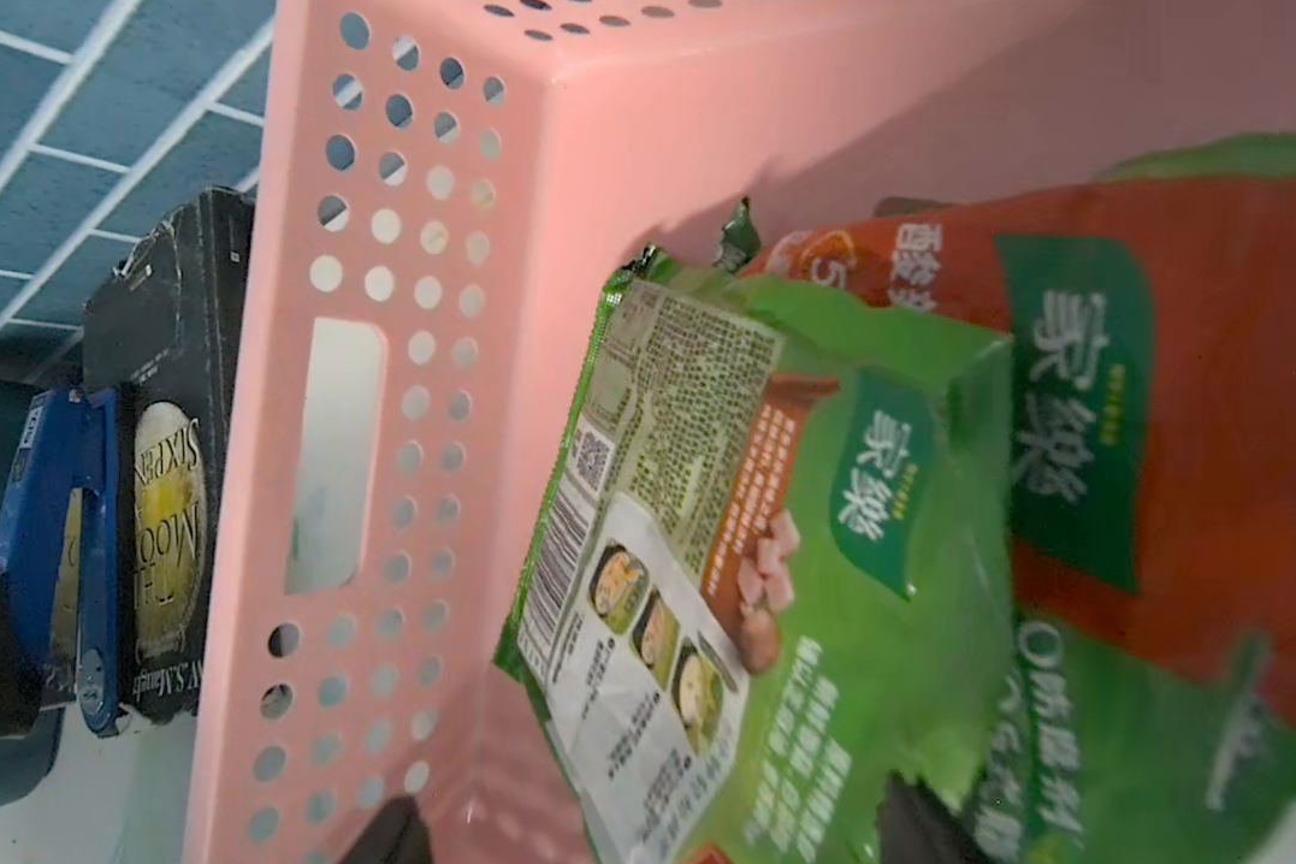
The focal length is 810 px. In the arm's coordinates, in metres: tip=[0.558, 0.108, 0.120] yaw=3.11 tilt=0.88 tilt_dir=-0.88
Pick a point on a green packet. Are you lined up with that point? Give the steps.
Green packet: at (782, 614)
Where the gripper would land, going straight down: (815, 739)
Error right in the picture ≈ -0.009 m
Error up in the picture ≈ 0.017 m
Picture right, in the arm's axes = (cos(yaw), sin(yaw)) = (cos(3.11), sin(3.11)) = (-1.000, 0.032)
Picture up, in the arm's axes = (-sin(yaw), cos(yaw)) = (-0.032, -1.000)
Move = error right * picture right + error up * picture up = -0.009 * (-1.000, 0.032) + 0.017 * (-0.032, -1.000) = (0.008, -0.017) m
New position = tip + move = (0.558, 0.108) + (0.008, -0.017) = (0.566, 0.091) m
Distance to move = sqrt(0.008^2 + (-0.017)^2) = 0.019 m
Lined up (within 0.02 m)? 0.019 < 0.02, so yes
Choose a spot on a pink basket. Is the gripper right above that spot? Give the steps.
Pink basket: at (596, 114)
Where the gripper would land, going straight down: (815, 739)
Error right in the picture ≈ -0.097 m
Error up in the picture ≈ 0.145 m
Picture right, in the arm's axes = (cos(yaw), sin(yaw)) = (cos(3.11), sin(3.11)) = (-1.000, 0.032)
Picture up, in the arm's axes = (-sin(yaw), cos(yaw)) = (-0.032, -1.000)
Move = error right * picture right + error up * picture up = -0.097 * (-1.000, 0.032) + 0.145 * (-0.032, -1.000) = (0.092, -0.148) m
New position = tip + move = (0.558, 0.108) + (0.092, -0.148) = (0.650, -0.040) m
Distance to move = sqrt(0.092^2 + (-0.148)^2) = 0.174 m
Lined up (within 0.02 m)? 0.174 >= 0.02, so no
